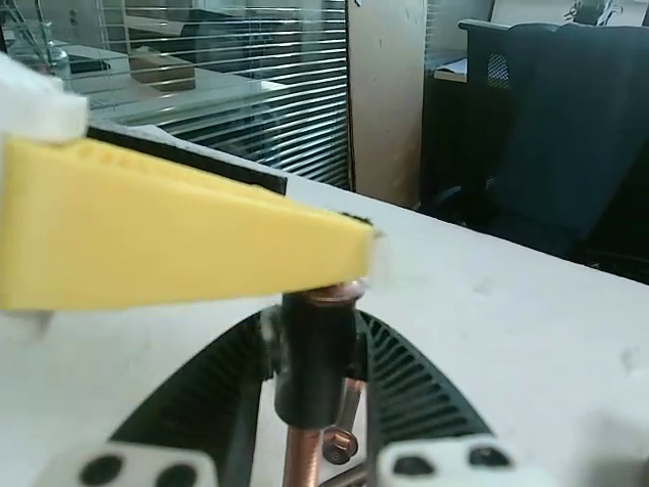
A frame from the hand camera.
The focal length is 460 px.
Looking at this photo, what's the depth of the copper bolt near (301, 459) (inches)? approximately 5.0 in
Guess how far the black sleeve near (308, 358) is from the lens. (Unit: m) approximately 0.117 m
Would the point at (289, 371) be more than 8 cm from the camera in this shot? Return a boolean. true
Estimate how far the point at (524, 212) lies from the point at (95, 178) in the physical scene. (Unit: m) approximately 0.650 m
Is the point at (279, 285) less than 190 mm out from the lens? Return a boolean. true
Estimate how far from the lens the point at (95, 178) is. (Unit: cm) approximately 7.2 cm
